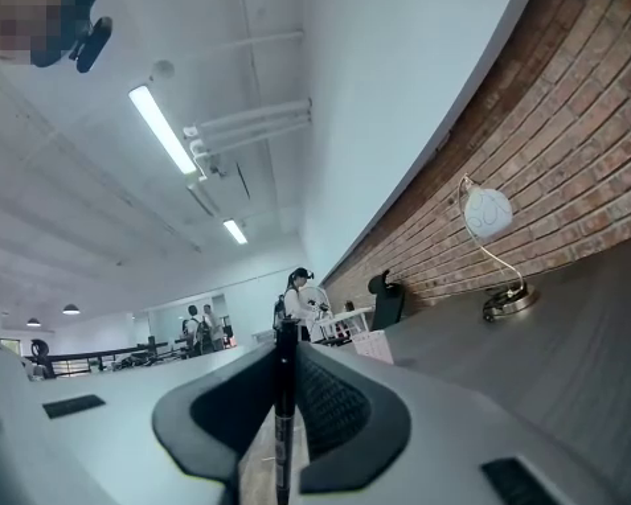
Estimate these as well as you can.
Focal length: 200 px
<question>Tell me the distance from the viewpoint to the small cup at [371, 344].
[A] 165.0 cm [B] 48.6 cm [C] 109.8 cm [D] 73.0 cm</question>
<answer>[B] 48.6 cm</answer>
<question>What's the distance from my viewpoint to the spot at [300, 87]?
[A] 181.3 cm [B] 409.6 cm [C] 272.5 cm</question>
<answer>[A] 181.3 cm</answer>
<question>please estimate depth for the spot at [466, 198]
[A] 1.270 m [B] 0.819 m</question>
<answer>[B] 0.819 m</answer>
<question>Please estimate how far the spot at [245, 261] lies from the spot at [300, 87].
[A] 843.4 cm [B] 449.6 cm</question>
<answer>[B] 449.6 cm</answer>
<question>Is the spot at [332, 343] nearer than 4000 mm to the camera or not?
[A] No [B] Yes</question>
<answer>[B] Yes</answer>
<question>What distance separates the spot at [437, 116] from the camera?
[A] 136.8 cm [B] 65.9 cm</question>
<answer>[B] 65.9 cm</answer>
